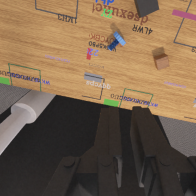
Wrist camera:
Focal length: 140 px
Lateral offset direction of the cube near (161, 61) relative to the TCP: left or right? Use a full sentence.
In this image, the cube near (161, 61) sits on the gripper's right.
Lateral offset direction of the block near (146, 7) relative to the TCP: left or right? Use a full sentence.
In this image, the block near (146, 7) sits on the gripper's right.
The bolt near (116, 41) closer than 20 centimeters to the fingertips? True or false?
False.
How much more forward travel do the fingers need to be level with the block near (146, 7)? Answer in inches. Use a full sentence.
The axial distance from the jaws to the block near (146, 7) is 11.3 inches.
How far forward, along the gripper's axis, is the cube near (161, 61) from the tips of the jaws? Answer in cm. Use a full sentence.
Along the tool axis, the cube near (161, 61) sits beyond the tool tip by 29.1 centimeters.
